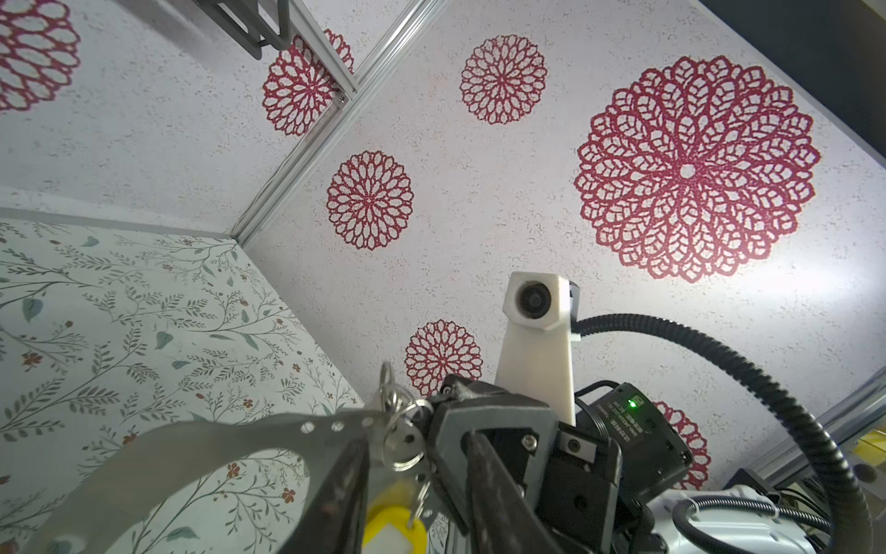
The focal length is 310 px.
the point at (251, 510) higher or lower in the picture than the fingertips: lower
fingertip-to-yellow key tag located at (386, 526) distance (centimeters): 3.7
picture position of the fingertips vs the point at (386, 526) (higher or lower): higher
